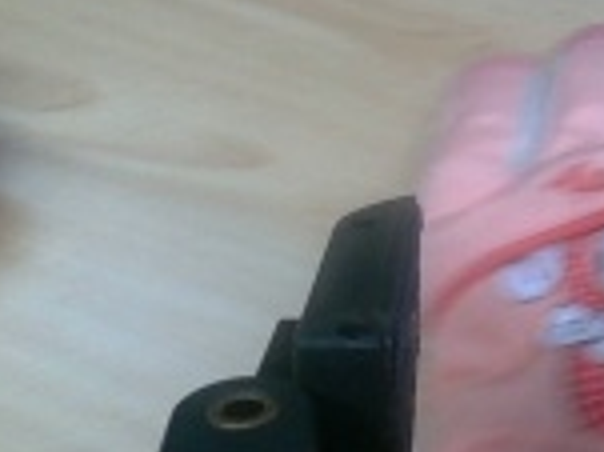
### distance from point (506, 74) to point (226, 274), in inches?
3.1

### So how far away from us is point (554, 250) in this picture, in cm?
15.7

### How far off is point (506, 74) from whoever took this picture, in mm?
199

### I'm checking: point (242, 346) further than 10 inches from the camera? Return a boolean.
False

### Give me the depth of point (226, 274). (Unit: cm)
20.6

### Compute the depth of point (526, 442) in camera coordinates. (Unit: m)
0.141

